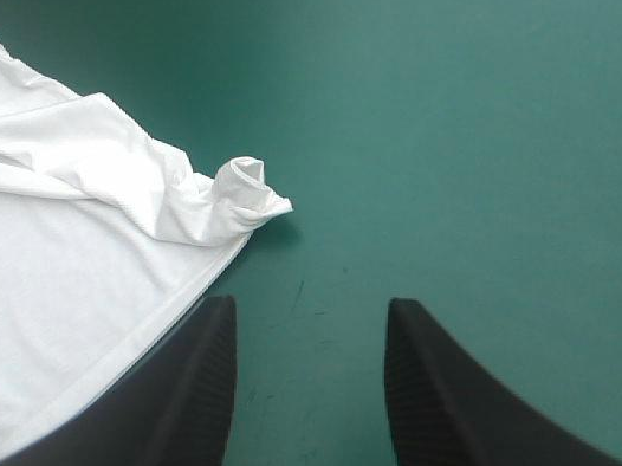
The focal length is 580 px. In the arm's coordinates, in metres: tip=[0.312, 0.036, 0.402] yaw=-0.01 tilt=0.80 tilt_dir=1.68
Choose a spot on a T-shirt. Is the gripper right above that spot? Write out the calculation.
T-shirt: at (32, 250)
Where the gripper would land: (355, 423)
Offset right in the image ≈ -0.261 m
Offset up in the image ≈ 0.129 m
Image right, in the arm's axes = (cos(yaw), sin(yaw)) = (cos(-0.01), sin(-0.01)) = (1.000, -0.010)
Image up, in the arm's axes = (-sin(yaw), cos(yaw)) = (0.010, 1.000)
Move = offset right * image right + offset up * image up = -0.261 * (1.000, -0.010) + 0.129 * (0.010, 1.000) = (-0.260, 0.132) m
Target = tip + move = (0.312, 0.036) + (-0.260, 0.132) = (0.052, 0.168) m
Length of the move = sqrt((-0.260)^2 + 0.132^2) = 0.292 m
Lined up (within 0.02 m)? 0.292 >= 0.02, so no
